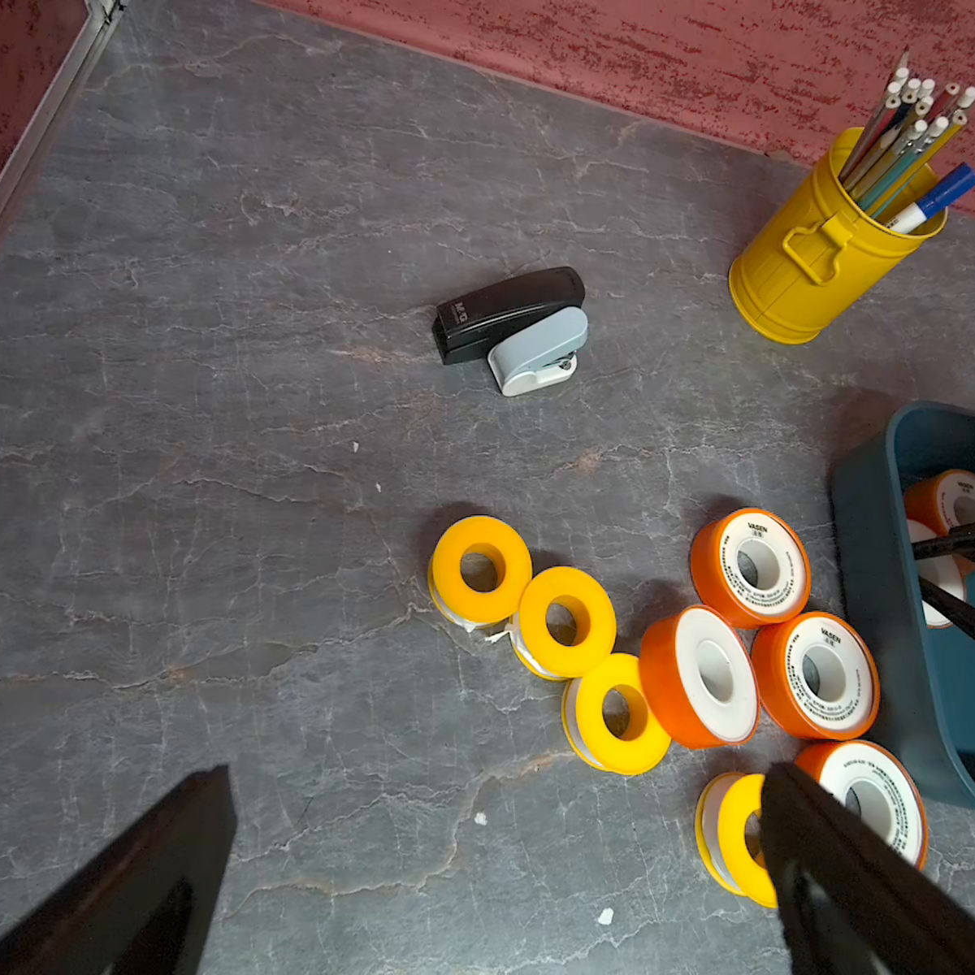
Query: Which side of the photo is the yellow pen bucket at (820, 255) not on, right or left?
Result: Left.
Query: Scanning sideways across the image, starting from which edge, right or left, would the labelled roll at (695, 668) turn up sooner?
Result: Right.
